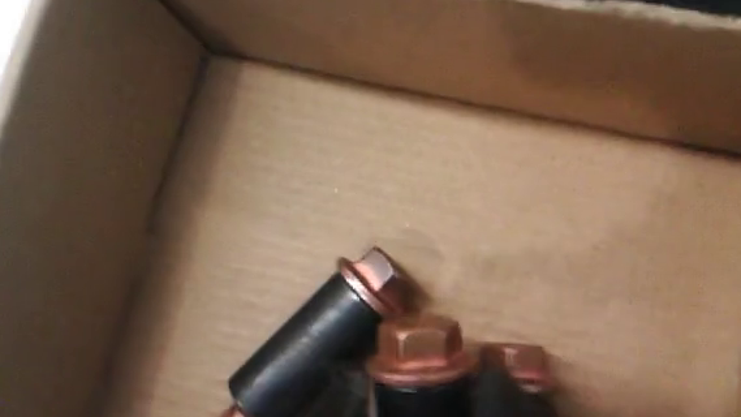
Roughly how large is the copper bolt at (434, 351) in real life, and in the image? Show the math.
Actual span: about 1.5 cm
Edges: (378, 351), (465, 351)
Apparent span = 465 - 378 = 87 px
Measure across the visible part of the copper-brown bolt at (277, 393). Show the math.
Actual span: about 1.5 cm
Edges: (246, 364), (300, 414)
Apparent span = sqrt((300 - 246)^2 + (414 - 364)^2) = 74 px
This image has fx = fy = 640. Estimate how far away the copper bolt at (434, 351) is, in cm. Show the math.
Distance = focal length * actual span / apparent span = 640 * 1.5 / 87 = 11.0 cm
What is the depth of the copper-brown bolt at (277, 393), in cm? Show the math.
Distance = focal length * actual span / apparent span = 640 * 1.5 / 74 = 13.0 cm
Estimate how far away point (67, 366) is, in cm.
13.6
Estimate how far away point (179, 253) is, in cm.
15.1
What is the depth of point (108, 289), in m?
0.145
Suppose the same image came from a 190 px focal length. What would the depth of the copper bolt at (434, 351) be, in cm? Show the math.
Distance = focal length * actual span / apparent span = 190 * 1.5 / 87 = 3.3 cm
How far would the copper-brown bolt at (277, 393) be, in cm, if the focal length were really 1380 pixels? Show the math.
Distance = focal length * actual span / apparent span = 1380 * 1.5 / 74 = 28.0 cm
